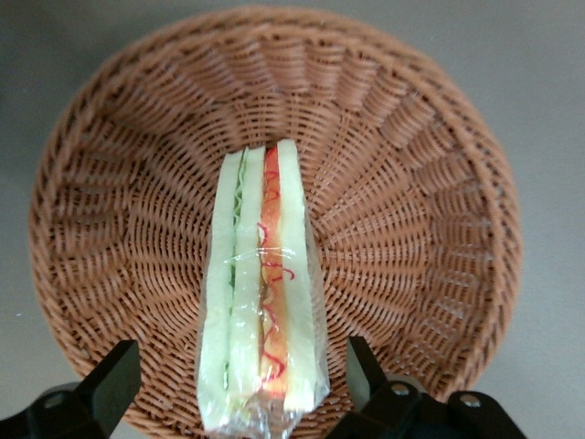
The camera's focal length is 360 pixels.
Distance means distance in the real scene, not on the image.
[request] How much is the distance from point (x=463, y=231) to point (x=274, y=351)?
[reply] approximately 0.14m
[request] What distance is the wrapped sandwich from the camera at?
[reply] approximately 0.17m
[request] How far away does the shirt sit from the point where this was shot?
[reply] I don't see any shirt in this image.
